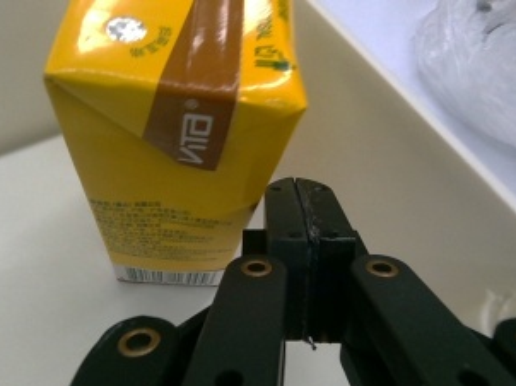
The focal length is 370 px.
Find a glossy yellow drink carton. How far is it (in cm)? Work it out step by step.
Pixel: (178, 135)
Opposite edges: (67, 142), (286, 142)
Span in pixels = 286 - 67 = 219 px
Real span: about 3.9 cm
Depth = focal length * real span / span in pixels = 370 * 3.9 / 219 = 6.6 cm
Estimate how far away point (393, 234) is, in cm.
13.6
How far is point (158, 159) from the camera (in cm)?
7.0
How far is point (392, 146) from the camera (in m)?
0.118
